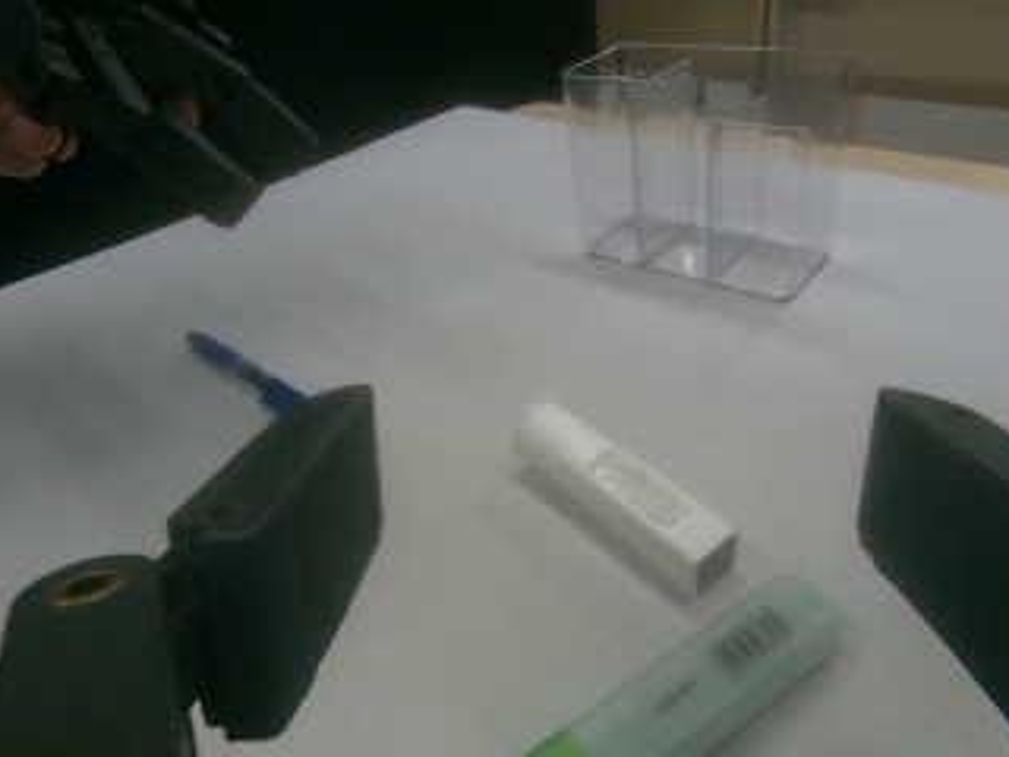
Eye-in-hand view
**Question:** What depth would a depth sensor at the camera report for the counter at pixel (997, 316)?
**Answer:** The depth of the counter is 307 millimeters.

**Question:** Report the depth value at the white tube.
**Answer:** Relative to the camera, the white tube sits at a depth of 222 millimeters.

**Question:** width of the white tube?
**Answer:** Edge to edge, the white tube spans 24 millimeters.

